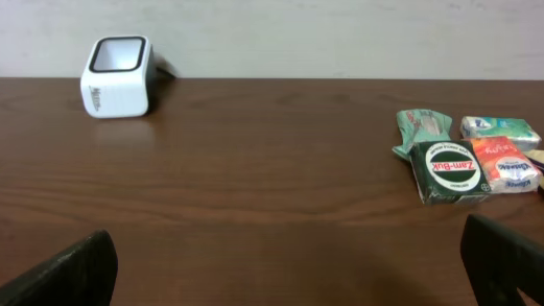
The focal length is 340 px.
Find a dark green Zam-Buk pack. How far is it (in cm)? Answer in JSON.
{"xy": [451, 180], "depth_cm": 33.5}
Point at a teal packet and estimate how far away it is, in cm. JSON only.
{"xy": [425, 124], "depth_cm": 41.6}
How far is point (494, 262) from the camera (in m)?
0.077
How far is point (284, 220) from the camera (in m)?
0.326
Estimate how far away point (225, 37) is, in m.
0.575
